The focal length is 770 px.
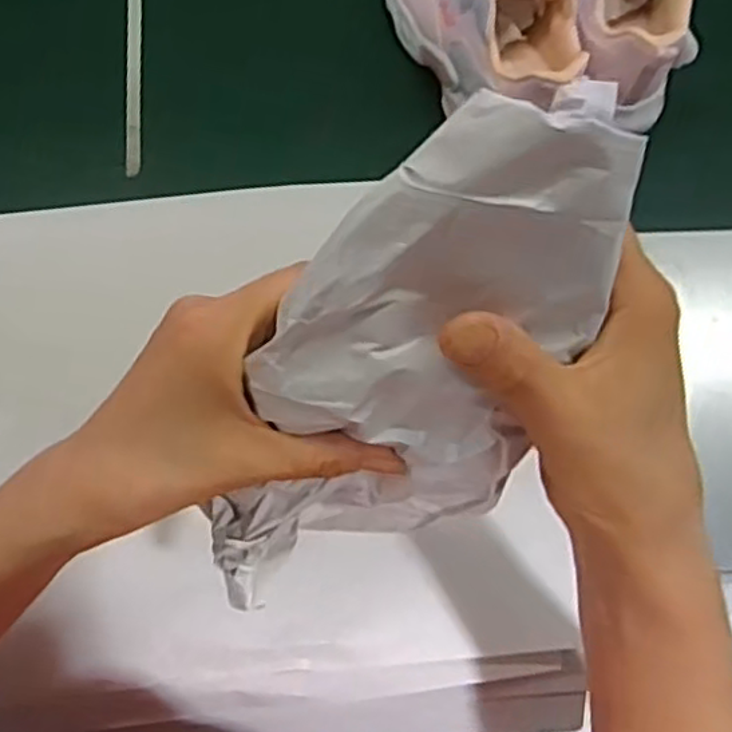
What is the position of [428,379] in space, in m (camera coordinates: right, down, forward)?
(0.017, 0.005, 0.249)

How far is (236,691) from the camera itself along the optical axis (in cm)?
40.5

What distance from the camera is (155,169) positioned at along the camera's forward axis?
1.891 ft

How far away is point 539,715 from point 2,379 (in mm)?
359

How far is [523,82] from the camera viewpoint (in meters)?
0.551

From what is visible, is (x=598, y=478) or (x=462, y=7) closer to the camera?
(x=598, y=478)

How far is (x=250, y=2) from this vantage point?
635 mm

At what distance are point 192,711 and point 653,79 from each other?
1.679ft

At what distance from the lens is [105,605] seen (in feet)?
1.298

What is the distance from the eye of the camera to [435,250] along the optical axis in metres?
0.224

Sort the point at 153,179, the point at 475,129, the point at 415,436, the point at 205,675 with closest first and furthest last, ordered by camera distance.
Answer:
the point at 475,129, the point at 415,436, the point at 205,675, the point at 153,179

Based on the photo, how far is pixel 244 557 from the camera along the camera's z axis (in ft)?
0.981

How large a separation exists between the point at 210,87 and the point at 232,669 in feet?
1.437

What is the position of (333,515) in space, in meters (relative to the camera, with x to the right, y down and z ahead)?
(-0.015, 0.062, 0.318)

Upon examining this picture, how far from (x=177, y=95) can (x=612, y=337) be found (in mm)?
453

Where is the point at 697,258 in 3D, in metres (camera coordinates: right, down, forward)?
(0.226, -0.074, 0.606)

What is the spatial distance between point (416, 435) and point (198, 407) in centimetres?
7.3

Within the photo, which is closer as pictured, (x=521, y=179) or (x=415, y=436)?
(x=521, y=179)

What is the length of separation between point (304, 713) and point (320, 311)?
28.0 cm

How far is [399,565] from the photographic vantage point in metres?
0.427

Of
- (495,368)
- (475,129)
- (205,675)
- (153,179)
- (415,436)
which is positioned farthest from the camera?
(153,179)

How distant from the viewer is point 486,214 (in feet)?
0.710

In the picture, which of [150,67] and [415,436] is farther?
[150,67]
